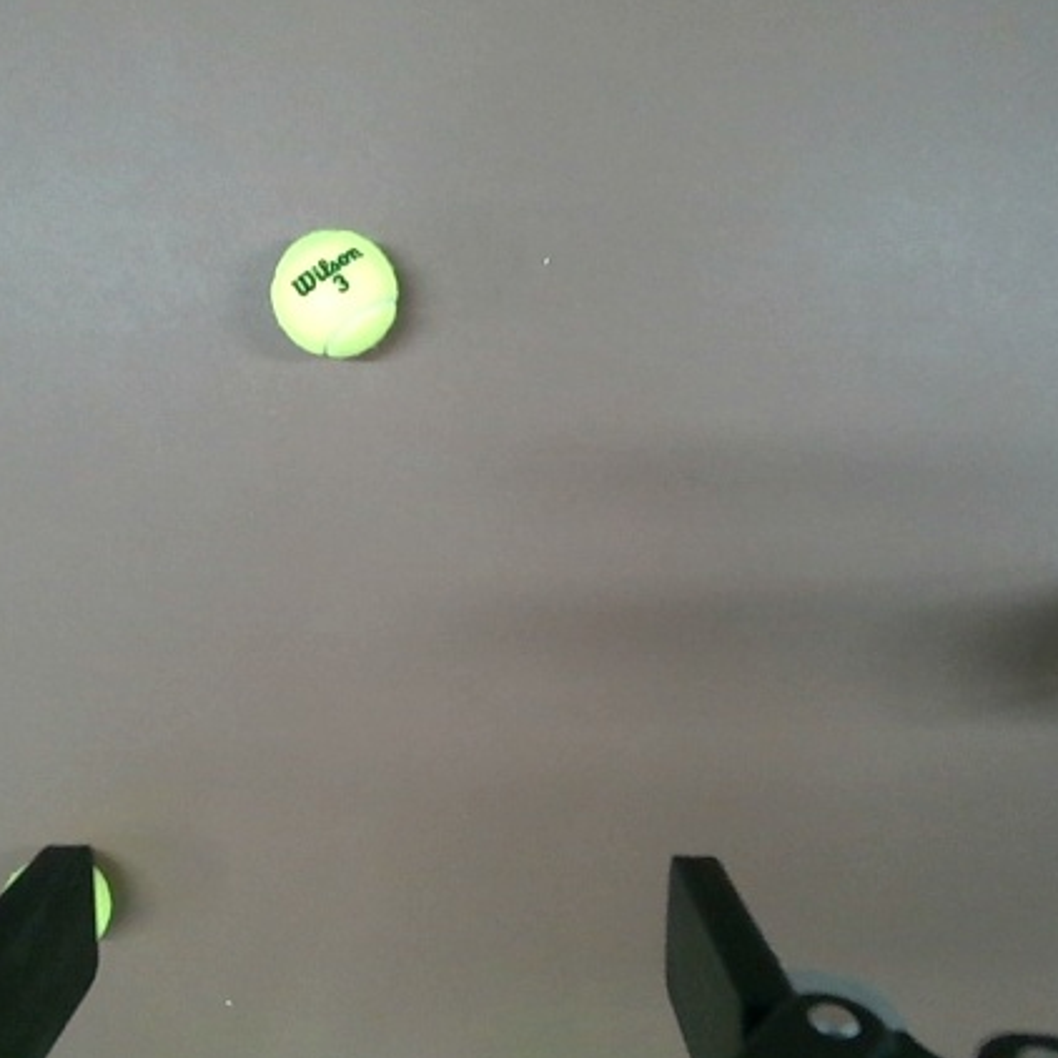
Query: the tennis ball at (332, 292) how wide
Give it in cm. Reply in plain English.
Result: A grasp on the tennis ball at (332, 292) requires a jaw opening of about 6.7 centimeters.
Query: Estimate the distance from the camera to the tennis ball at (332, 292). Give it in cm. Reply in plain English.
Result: The camera is separated from the tennis ball at (332, 292) by 50.7 centimeters.
